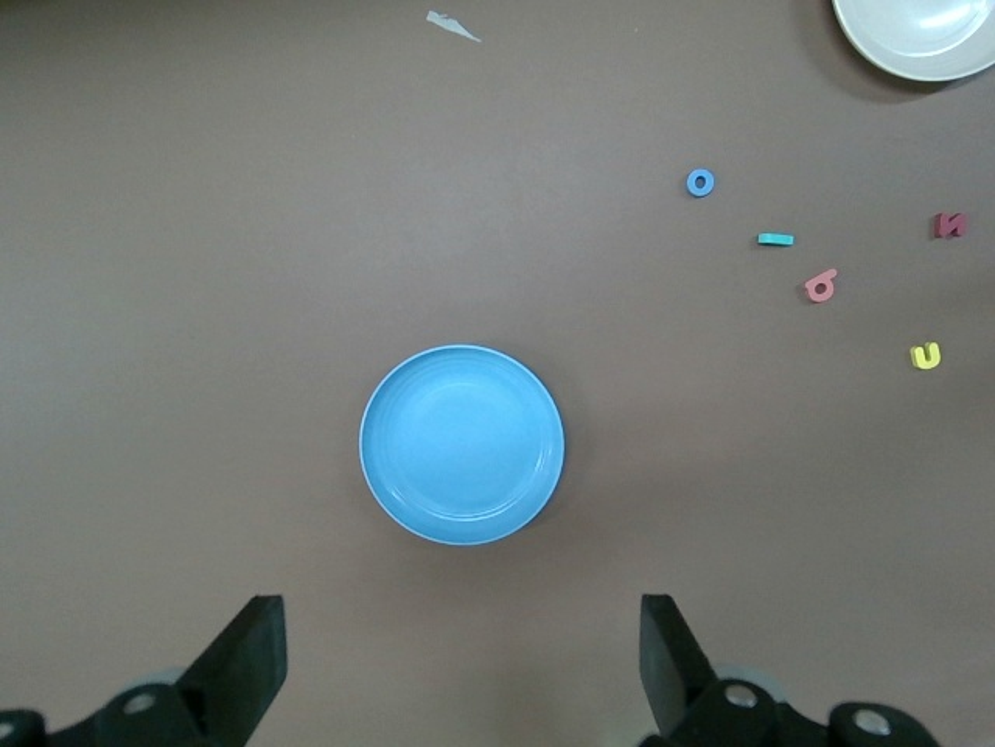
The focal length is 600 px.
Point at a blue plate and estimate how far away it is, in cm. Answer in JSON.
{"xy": [460, 431], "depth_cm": 59.7}
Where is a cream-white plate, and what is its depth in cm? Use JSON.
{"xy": [921, 39], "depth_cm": 54.9}
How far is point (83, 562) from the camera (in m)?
0.62
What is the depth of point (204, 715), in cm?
11.2
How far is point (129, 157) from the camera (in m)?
0.57
